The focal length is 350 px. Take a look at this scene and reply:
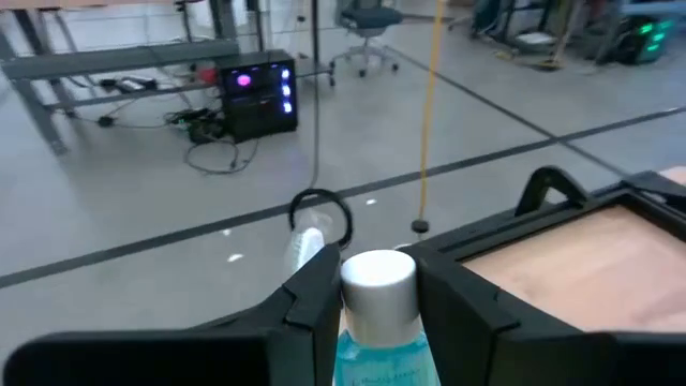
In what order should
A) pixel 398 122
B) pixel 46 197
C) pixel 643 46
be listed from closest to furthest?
pixel 46 197 → pixel 398 122 → pixel 643 46

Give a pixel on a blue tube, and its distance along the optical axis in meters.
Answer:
[374, 342], 0.101 meters

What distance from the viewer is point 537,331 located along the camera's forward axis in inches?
2.26

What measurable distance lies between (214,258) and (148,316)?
1.045 ft

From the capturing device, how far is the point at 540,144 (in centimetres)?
226.0

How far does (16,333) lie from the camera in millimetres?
1182

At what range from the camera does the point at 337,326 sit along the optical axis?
0.086 metres

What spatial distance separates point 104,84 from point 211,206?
51.45 inches

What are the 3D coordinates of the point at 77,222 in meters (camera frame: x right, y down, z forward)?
(-1.264, 0.123, 1.618)

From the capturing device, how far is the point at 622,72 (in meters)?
3.362

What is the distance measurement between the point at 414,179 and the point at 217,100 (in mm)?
1428

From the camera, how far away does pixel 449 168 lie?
79.48 inches

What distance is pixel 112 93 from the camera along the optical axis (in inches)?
87.51

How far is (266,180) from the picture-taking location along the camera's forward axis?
189.9 cm

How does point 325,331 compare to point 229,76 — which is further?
point 229,76

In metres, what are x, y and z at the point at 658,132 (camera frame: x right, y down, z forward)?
(2.179, -0.446, 2.392)

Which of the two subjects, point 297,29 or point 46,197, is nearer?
point 46,197

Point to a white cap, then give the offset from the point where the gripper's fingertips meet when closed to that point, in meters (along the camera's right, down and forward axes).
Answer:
[377, 271], offset (-0.001, 0.002, -0.011)

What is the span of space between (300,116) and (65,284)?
169.3 cm
